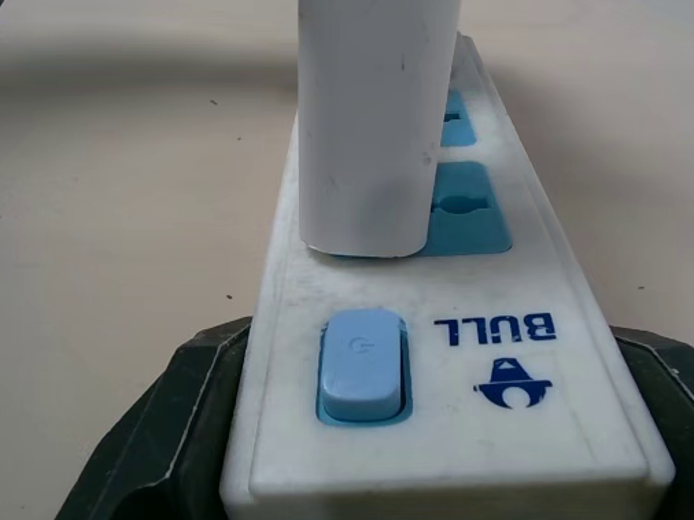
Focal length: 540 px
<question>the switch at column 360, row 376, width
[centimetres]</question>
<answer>Roughly 1.0cm.</answer>
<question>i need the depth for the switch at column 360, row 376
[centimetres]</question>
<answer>The switch at column 360, row 376 sits about 6.9cm away.</answer>
